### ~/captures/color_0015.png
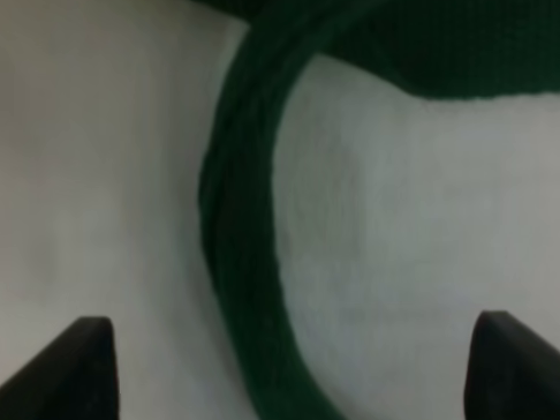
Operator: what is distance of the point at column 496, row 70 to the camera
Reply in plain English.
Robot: The distance between the lens and the point at column 496, row 70 is 17 centimetres.
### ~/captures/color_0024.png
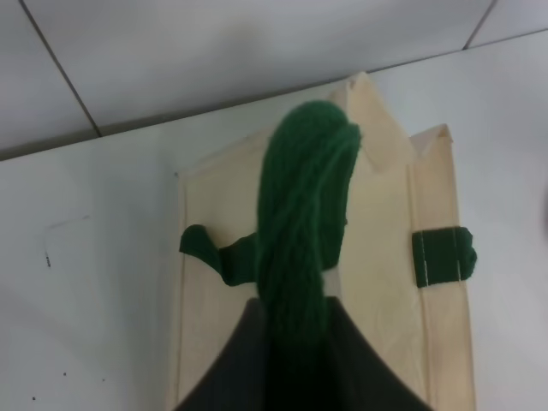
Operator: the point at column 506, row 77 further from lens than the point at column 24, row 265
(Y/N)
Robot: Y
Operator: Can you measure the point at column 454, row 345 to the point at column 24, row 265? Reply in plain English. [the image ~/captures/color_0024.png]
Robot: Taking depth into account, the point at column 454, row 345 and the point at column 24, row 265 are 40 centimetres apart.
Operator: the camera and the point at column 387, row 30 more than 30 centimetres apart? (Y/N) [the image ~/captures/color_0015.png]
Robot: N
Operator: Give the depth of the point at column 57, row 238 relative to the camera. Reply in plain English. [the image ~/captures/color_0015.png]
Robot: The point at column 57, row 238 sits 19 centimetres from the camera.
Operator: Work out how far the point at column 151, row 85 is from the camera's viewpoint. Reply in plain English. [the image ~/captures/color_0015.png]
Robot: Along the camera's viewing axis, the point at column 151, row 85 is 18 centimetres out.
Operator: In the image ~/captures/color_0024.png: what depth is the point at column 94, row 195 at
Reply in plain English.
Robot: From the lens, the point at column 94, row 195 is about 52 centimetres away.
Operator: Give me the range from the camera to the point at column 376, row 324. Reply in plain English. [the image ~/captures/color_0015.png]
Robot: The z-distance from the camera to the point at column 376, row 324 is 20 centimetres.
